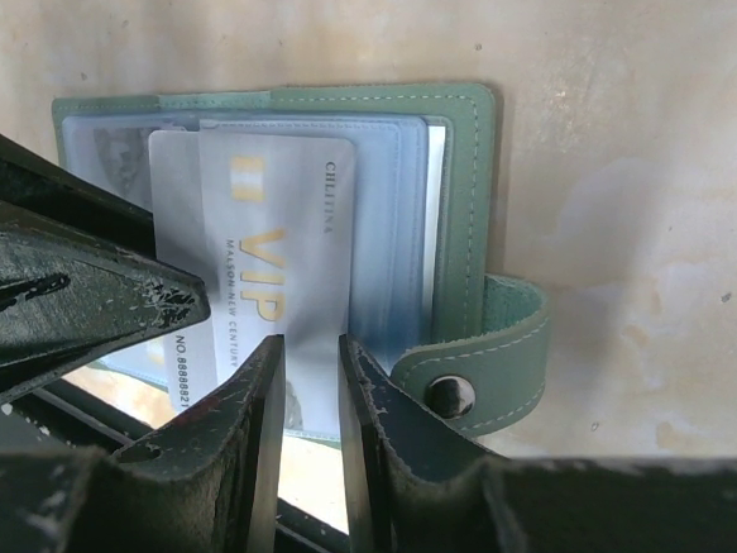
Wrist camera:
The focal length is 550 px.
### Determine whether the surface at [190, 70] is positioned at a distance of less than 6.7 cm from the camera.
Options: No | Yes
No

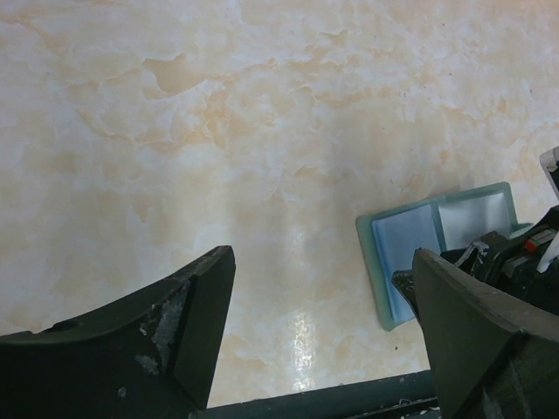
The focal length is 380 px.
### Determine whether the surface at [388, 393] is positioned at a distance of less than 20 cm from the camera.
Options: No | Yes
No

